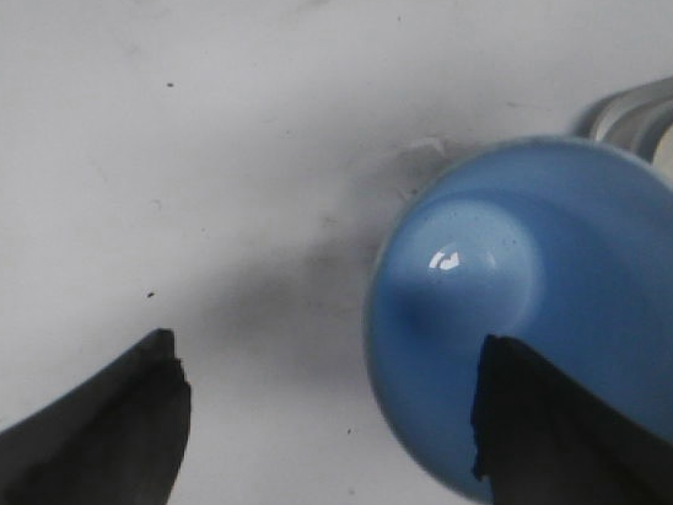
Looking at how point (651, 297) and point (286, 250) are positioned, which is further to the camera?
point (286, 250)

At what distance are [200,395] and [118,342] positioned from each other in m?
0.03

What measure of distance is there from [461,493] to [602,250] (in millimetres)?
76

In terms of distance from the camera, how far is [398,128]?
0.665 ft

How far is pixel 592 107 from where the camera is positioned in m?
0.20

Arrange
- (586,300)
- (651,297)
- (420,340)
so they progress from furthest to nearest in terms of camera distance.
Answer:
(420,340) → (586,300) → (651,297)

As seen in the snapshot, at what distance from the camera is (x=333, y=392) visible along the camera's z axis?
0.21 metres

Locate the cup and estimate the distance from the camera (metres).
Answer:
(559, 305), 0.185 metres

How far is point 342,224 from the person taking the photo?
204 millimetres

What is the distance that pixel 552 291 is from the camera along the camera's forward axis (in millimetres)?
190

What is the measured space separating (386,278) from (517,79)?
0.262 ft

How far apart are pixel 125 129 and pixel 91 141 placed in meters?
0.01

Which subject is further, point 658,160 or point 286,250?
point 286,250

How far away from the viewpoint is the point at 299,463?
20.8cm

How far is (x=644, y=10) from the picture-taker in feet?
0.65

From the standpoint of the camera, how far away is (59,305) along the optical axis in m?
0.20

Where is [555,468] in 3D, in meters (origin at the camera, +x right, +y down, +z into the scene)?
(0.032, 0.031, 0.089)

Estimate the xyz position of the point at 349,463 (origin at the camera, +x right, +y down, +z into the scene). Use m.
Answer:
(0.004, 0.072, 0.208)
